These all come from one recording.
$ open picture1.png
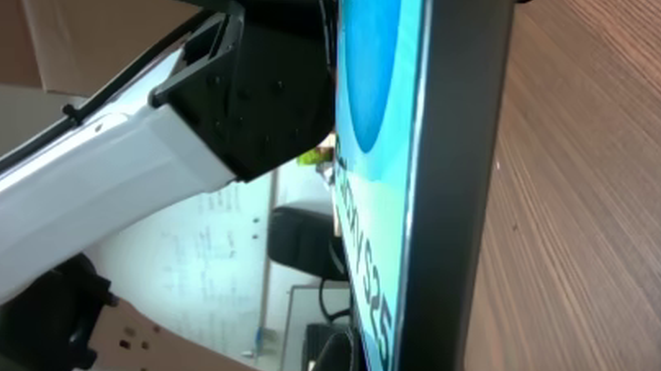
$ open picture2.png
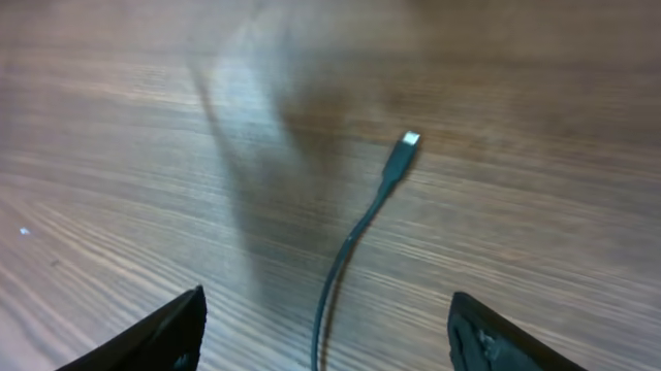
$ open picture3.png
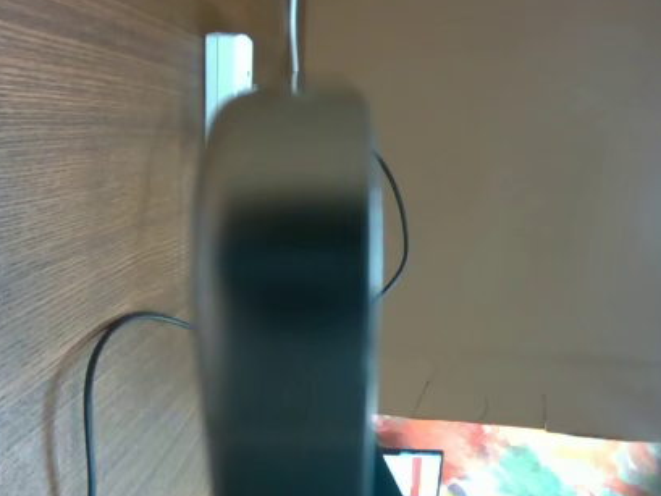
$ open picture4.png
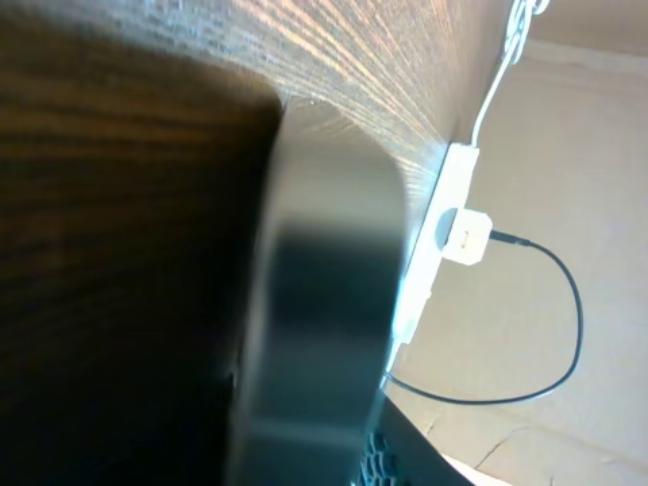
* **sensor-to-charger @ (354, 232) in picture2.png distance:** 205 mm
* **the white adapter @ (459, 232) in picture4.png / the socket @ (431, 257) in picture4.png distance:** 41 mm
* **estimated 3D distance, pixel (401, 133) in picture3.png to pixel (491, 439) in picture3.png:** 2242 mm
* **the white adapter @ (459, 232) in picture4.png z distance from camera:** 403 mm
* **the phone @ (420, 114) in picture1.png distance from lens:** 47 mm
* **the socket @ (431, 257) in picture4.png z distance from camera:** 432 mm
